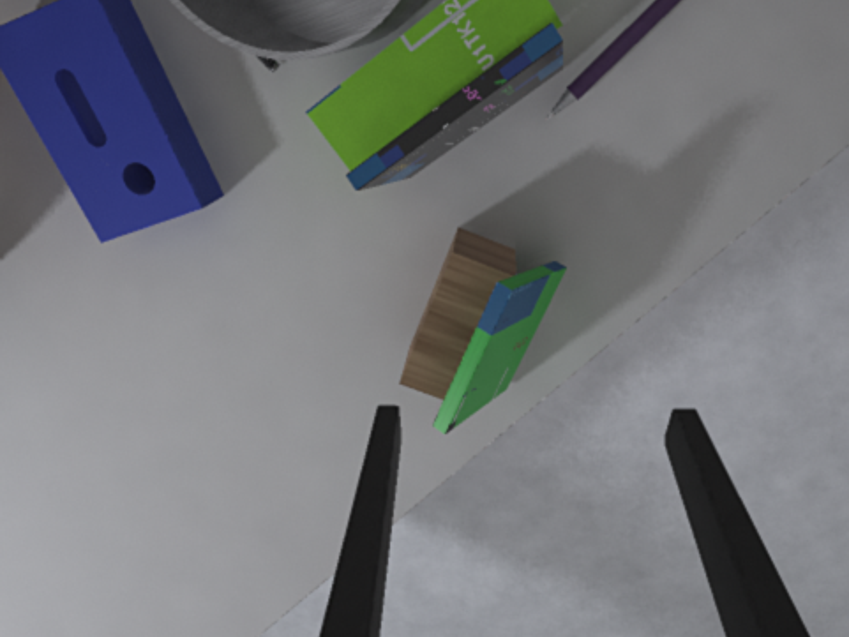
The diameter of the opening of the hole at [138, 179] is 0.016 m.
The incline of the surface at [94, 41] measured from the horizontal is 0°.
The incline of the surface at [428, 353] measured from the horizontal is 0°.
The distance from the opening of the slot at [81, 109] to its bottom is 0.005 m.
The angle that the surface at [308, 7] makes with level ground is 0°.
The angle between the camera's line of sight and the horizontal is 64°.
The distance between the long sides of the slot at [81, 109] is 0.010 m.
